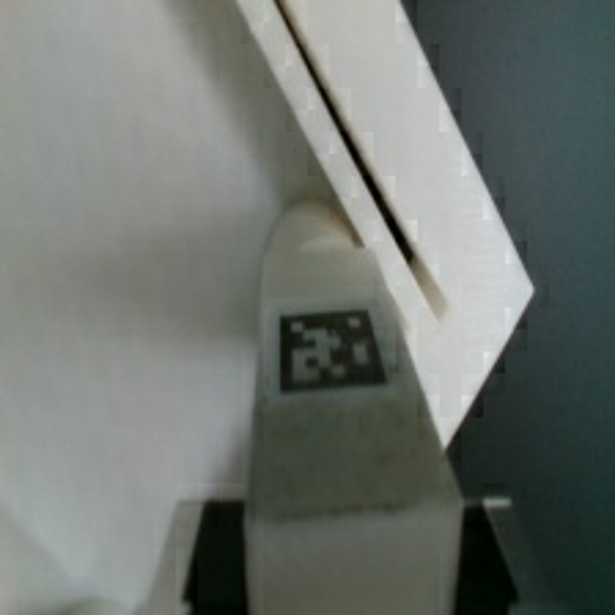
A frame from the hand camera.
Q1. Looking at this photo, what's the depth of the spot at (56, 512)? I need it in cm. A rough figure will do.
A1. approximately 15 centimetres

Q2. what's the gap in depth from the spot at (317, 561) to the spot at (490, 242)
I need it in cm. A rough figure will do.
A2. approximately 7 centimetres

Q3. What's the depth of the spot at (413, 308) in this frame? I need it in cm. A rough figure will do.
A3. approximately 13 centimetres

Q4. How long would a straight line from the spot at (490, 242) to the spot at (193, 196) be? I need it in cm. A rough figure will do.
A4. approximately 9 centimetres

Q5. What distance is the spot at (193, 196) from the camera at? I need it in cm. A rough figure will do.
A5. approximately 14 centimetres

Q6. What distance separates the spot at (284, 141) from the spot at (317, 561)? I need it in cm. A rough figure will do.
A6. approximately 9 centimetres

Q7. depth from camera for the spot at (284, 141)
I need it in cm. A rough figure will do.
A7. approximately 14 centimetres

